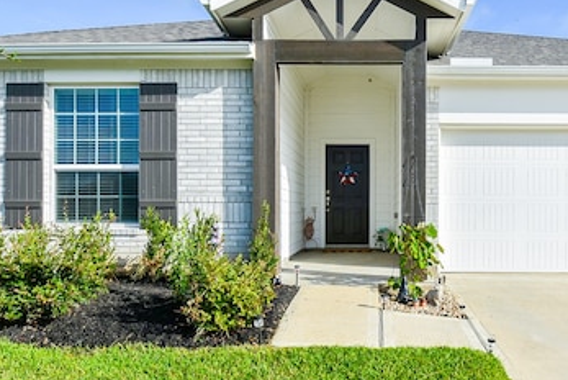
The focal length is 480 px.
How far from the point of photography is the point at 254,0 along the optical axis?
6.70m

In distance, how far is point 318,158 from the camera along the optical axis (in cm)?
1006

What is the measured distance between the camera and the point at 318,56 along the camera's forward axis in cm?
649

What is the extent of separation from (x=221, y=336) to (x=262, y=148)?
2903 millimetres

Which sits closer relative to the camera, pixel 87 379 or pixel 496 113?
pixel 87 379

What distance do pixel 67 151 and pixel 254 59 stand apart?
10.1ft

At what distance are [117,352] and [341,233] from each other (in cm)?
634

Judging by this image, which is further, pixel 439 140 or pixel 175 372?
pixel 439 140

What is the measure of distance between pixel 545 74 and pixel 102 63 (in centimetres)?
655

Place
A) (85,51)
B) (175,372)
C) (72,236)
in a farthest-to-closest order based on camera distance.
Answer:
(85,51) > (72,236) > (175,372)

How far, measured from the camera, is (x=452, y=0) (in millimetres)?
5947

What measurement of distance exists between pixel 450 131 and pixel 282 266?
3484mm

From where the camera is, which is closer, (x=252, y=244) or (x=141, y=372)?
(x=141, y=372)

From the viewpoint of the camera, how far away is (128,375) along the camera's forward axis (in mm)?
3777

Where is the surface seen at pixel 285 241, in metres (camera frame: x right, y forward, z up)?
(0.07, 7.77, -0.83)

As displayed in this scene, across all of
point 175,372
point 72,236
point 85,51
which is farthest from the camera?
point 85,51

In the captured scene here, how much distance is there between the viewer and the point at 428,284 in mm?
6263

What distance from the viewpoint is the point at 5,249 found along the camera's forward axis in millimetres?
5431

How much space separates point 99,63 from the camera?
7.27 metres

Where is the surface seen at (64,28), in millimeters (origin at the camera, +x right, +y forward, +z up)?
(-4101, 10031, 3095)

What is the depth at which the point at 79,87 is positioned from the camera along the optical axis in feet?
24.6

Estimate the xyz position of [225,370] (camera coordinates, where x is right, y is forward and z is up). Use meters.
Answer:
(-0.43, 3.73, -1.38)

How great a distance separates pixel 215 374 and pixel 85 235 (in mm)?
2480
